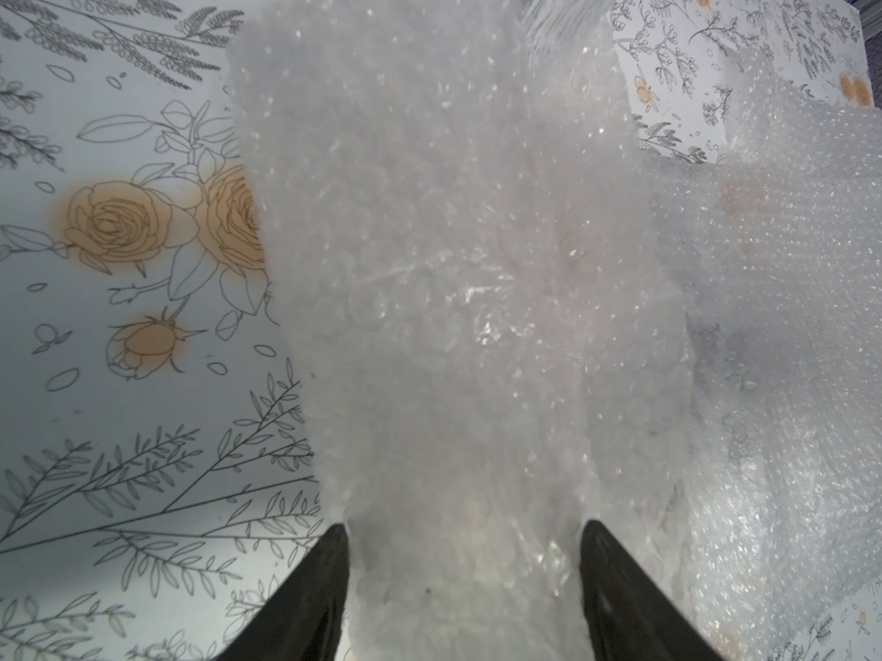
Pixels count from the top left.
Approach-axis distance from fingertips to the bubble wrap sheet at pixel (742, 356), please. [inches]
6.1 inches
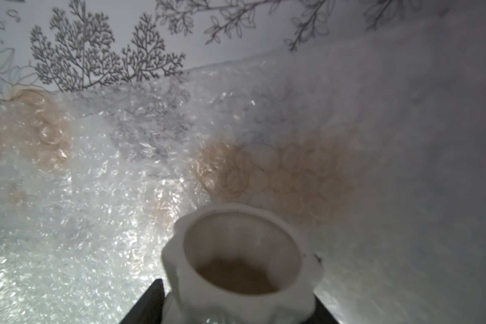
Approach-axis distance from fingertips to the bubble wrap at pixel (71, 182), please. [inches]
1.6 inches
